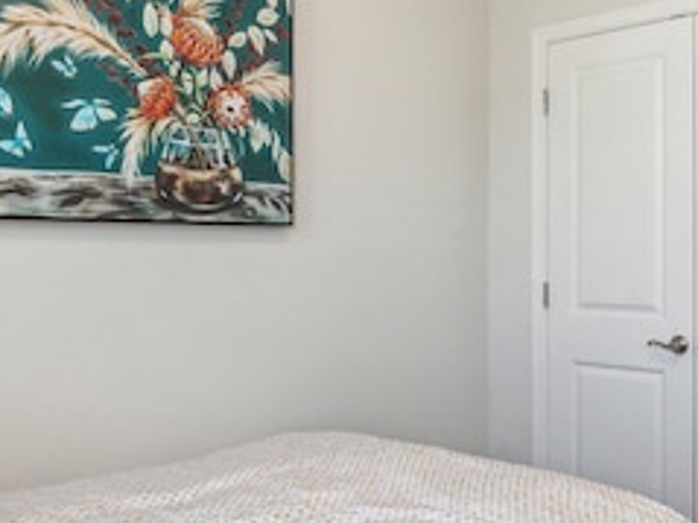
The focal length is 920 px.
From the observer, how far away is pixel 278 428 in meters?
2.99

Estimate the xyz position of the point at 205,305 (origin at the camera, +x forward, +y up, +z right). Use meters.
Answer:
(2.80, -0.13, -0.41)

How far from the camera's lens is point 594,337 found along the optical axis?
3.31 metres

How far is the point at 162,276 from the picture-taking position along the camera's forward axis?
107 inches

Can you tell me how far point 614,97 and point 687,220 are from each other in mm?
534

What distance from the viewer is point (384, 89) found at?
3.30 m

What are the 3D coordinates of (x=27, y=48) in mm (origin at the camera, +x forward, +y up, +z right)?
(2399, 528, -783)

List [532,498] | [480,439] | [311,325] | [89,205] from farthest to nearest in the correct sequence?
[480,439], [311,325], [89,205], [532,498]

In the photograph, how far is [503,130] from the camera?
3618 mm

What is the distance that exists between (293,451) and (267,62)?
3.92 ft

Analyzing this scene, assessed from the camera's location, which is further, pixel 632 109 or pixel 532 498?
pixel 632 109

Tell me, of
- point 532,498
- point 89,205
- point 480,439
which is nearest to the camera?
point 532,498

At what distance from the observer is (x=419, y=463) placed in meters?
2.30

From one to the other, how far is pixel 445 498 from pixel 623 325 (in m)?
1.51

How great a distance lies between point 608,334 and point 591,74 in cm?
95

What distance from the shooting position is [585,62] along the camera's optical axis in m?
3.33

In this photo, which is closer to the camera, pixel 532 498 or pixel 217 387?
pixel 532 498

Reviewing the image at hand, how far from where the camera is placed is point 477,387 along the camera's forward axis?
3.64 metres

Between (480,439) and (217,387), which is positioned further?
(480,439)

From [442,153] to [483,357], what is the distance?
2.75ft

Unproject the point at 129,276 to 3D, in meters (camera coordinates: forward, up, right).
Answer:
(2.64, -0.04, -0.59)

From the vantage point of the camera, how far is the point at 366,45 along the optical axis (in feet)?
10.6

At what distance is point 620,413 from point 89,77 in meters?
2.08
